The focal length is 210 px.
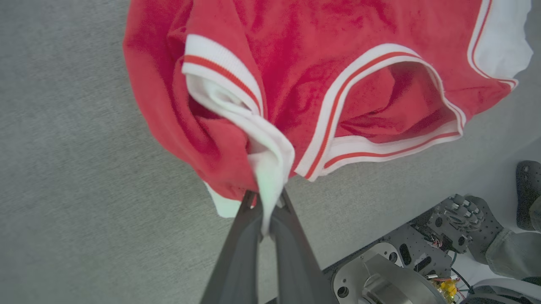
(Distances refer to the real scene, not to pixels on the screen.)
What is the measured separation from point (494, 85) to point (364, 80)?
0.139 m

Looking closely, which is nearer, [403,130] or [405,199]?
[403,130]

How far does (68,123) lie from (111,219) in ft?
0.252

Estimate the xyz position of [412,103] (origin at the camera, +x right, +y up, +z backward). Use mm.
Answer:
(119, 36, -170)

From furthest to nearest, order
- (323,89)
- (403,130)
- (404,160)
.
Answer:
(404,160), (403,130), (323,89)

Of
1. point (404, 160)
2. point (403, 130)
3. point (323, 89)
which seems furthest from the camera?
point (404, 160)

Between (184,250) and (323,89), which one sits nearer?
(323,89)

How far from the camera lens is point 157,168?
0.164 meters

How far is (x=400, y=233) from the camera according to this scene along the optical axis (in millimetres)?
505

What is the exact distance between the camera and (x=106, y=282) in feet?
0.522

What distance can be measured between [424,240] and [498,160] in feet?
1.211

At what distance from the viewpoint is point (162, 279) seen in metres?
0.174

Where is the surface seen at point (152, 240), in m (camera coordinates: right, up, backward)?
(-0.097, -0.079, -0.168)

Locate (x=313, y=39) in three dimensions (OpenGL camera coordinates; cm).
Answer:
(3.0, 7.4, -14.3)

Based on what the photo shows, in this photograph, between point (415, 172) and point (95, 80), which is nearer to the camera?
point (95, 80)

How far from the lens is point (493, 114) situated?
238 mm

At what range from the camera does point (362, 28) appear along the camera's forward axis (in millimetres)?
152

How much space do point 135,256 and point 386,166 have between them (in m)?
0.244

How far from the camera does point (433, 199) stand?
0.248m

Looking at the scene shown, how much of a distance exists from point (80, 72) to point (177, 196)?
0.114 meters

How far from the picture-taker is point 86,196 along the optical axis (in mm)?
148

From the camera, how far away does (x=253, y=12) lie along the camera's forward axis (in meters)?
0.135

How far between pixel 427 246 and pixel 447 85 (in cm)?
53.2
